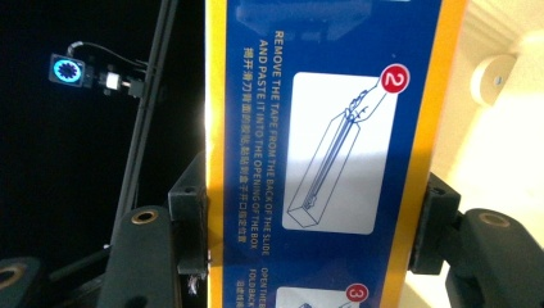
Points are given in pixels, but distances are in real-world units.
Question: what is distance between the point at 365,213 and the point at 445,211
Tell me briefly.
Answer: About 20 millimetres, straight-line.

Question: camera to the point at 354,182 distance pls
Answer in a sentence.
Answer: It's roughly 73 millimetres from the lens.

Question: Estimate the distance between the camera and the point at 331,86. Tell me briefly.
Answer: Looks like 66 millimetres.

Question: Now determine: the point at 275,235 or the point at 152,127, which is farther from the camera? Answer in a sentence.
Answer: I'd go with the point at 152,127.

Question: Is distance camera to the point at 365,213 smaller than 35 millimetres?
Answer: no

Question: Distance of the point at 445,211 from camera < 30 millimetres?
Answer: no

Question: depth from camera for the point at 344,59
Tell me briefly.
Answer: Estimated at 64 millimetres.

Question: Any idea how far the point at 152,127 is from the point at 275,235? Answer in a sentence.
Answer: I get 853 millimetres.

